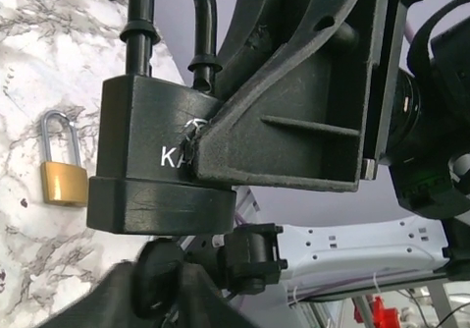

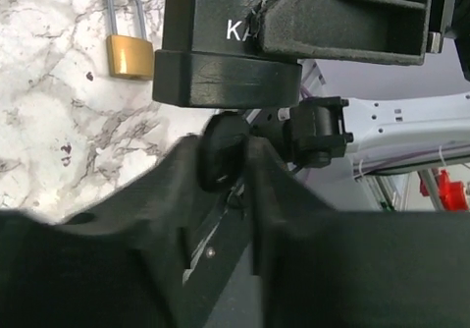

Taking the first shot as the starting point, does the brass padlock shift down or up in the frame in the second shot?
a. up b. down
a
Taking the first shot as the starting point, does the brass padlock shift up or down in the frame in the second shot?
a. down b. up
b
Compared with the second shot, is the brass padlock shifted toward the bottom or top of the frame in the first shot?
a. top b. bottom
b
